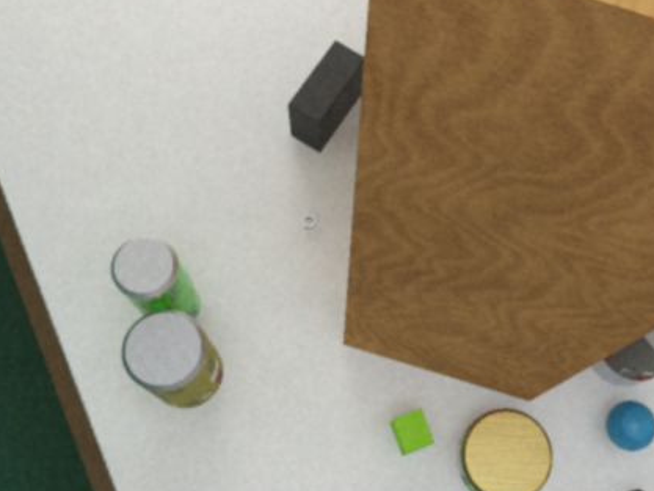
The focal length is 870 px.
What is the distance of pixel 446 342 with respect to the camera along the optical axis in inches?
26.99

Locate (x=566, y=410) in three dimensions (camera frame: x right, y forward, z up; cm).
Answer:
(22.9, 80.6, -15.8)

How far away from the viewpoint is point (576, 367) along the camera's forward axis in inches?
24.82

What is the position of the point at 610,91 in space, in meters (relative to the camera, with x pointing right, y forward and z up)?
(0.093, 0.275, 0.050)

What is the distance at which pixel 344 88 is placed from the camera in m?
0.828

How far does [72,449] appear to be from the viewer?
155.3 cm

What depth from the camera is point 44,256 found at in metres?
0.854

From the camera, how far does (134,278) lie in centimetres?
70.8

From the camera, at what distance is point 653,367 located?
0.712 m

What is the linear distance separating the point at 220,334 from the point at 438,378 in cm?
21.0

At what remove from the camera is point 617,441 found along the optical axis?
76.6 centimetres

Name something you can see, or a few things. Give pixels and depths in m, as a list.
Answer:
- block (411,432): 0.764 m
- box (327,96): 0.824 m
- can (173,358): 0.701 m
